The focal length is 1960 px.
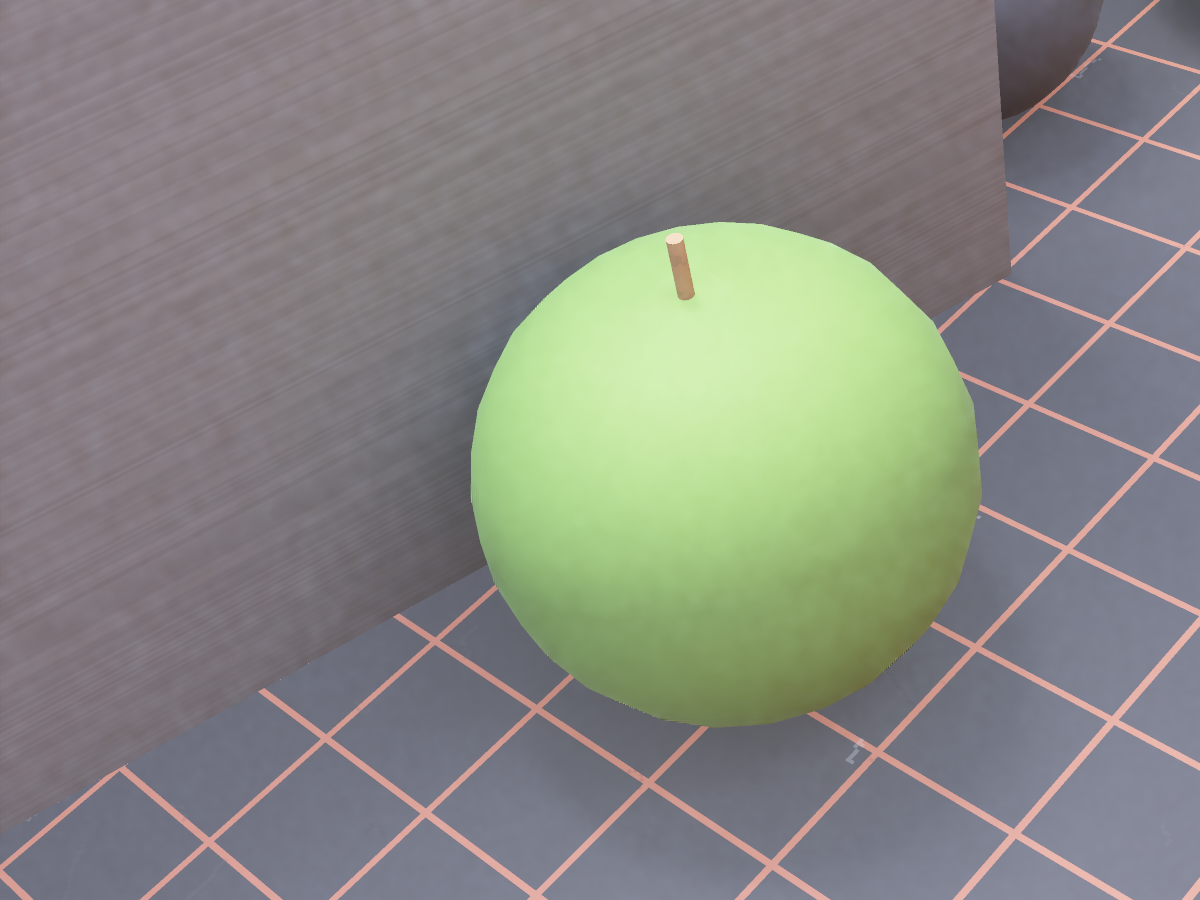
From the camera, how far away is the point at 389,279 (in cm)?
30.4

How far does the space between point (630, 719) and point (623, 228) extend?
80 millimetres

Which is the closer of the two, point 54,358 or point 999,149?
point 54,358

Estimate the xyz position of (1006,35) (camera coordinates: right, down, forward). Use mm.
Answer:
(78, -80, 376)

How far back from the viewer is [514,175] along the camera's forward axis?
0.30 meters

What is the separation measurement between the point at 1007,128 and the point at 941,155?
67 millimetres

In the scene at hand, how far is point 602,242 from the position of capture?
1.053 feet

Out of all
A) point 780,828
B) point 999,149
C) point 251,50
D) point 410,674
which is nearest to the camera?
point 251,50

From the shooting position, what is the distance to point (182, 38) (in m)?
0.26

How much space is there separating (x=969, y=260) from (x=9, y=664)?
187 millimetres

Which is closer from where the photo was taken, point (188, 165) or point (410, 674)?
point (188, 165)

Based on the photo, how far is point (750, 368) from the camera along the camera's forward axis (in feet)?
0.88

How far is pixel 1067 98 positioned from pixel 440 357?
0.17 meters

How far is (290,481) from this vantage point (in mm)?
315

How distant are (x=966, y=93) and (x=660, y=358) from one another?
105 millimetres

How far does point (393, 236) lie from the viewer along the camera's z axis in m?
0.30

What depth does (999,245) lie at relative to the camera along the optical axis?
37.1 centimetres

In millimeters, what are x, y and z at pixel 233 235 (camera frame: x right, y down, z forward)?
(-53, -31, 285)

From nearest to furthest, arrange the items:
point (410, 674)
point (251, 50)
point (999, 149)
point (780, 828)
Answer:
point (251, 50), point (780, 828), point (410, 674), point (999, 149)

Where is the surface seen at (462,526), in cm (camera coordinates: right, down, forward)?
(-2.4, 1.3, 34.0)

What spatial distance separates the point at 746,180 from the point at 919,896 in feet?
0.40

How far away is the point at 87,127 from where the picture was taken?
0.26 m
